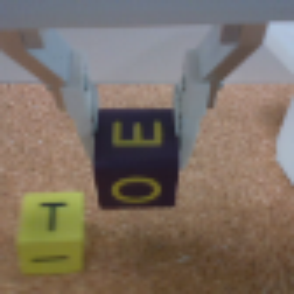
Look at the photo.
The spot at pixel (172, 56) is 3.1 centimeters above the table.
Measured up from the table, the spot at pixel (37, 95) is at 0.0 centimeters.
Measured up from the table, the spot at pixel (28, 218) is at 3.5 centimeters.
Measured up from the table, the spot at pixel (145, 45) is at 4.3 centimeters.
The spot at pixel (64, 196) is 3.5 centimeters above the table.
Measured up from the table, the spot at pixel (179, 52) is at 3.7 centimeters.
